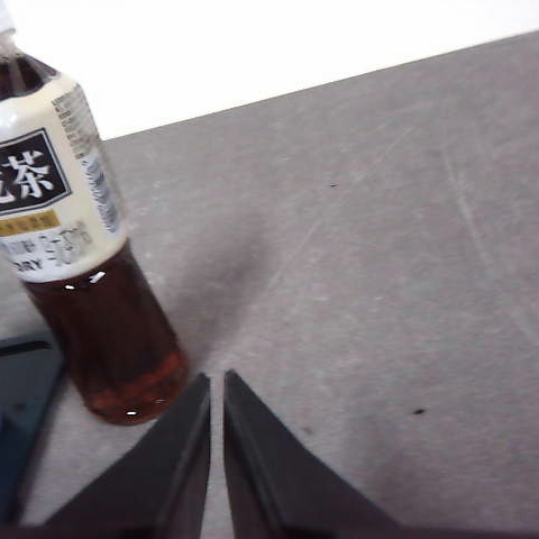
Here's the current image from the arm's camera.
[request] With respect to the picture, does the dark tray @ 21,367 head down or up to reach the bottle?
[reply] Up
[request] If I jog the gripper right, will it be heading away from the bottle? Return a boolean.
[reply] True
[request] Would the fingertips move past the bottle with the gripper advancing 220 millimeters? Return a boolean.
[reply] True
[request] Which sideways direction is away from the dark tray @ 21,367 for the gripper, left or right?
[reply] Right
[request] quick depth q: does the bottle need to go farther from the cam or closer to the cam to get to the dark tray @ 21,367?
[reply] Farther
